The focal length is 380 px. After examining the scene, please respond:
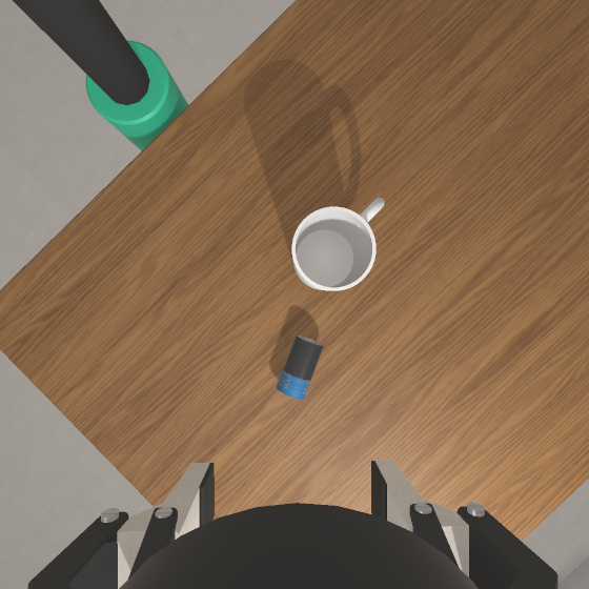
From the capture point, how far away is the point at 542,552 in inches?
53.17

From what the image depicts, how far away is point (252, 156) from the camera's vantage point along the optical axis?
16.67 inches

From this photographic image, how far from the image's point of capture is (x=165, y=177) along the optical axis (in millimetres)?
424

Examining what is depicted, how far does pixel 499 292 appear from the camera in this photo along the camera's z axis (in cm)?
42.5

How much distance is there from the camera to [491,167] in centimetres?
42.2

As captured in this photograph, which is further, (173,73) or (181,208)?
(173,73)

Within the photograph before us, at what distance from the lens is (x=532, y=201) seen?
0.423m

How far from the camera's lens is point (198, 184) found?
0.424 metres

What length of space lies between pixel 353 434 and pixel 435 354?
0.426ft

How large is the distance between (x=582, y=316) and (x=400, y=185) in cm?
25.3

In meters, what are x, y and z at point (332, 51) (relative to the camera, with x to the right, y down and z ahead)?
(0.043, -0.272, 0.421)

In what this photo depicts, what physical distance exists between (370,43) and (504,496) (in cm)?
53.3

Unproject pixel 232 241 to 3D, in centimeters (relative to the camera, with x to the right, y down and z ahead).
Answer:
(-6.9, -6.0, 42.5)

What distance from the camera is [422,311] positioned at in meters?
0.426

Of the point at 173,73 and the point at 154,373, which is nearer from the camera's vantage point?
the point at 154,373

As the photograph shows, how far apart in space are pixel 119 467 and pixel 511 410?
451 millimetres

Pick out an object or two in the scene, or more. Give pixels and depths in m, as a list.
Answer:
- mug [334,247]: 0.421 m
- battery [300,367]: 0.394 m
